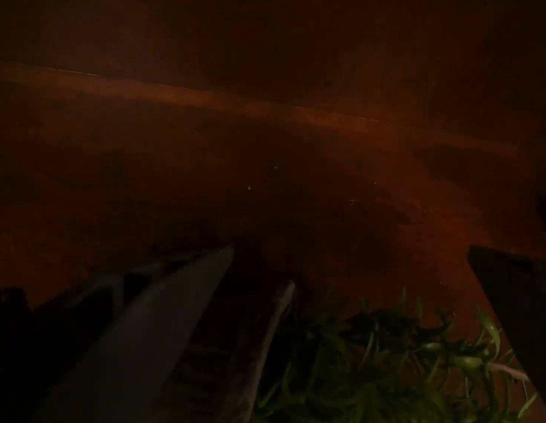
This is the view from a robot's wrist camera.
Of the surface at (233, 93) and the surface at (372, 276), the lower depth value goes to the surface at (372, 276).
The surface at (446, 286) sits 25.2 cm from the camera.
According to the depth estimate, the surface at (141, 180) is 23.5 cm from the camera.
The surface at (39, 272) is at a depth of 19.5 cm.
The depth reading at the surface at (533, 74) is 26.7 cm.
